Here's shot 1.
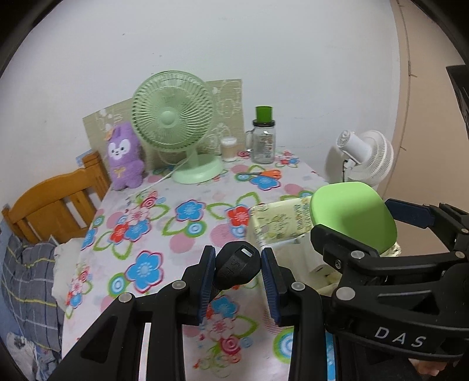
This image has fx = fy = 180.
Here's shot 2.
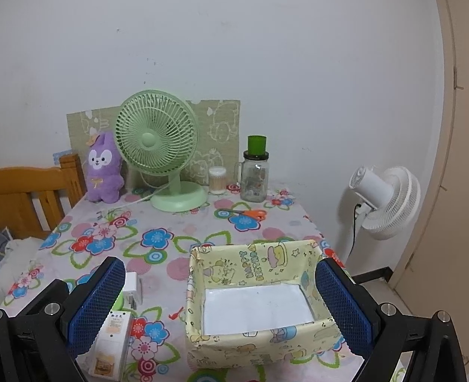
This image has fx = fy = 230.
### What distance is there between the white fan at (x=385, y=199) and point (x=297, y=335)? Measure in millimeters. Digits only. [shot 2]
682

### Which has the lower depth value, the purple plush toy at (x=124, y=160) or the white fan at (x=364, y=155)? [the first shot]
purple plush toy

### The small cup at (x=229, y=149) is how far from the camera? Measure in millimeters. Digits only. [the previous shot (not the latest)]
585

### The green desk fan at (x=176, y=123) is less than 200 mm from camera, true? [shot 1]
No

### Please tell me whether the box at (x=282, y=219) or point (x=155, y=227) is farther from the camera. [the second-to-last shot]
point (x=155, y=227)

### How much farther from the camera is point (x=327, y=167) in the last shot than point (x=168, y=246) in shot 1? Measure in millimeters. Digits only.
491

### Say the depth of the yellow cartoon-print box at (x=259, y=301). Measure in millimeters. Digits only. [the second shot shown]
345

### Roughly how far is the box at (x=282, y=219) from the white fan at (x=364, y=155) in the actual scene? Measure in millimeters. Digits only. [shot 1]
633

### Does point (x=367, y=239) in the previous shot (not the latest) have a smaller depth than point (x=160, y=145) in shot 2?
Yes

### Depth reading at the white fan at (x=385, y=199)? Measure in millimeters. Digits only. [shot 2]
689

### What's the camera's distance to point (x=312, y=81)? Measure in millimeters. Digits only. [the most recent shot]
688

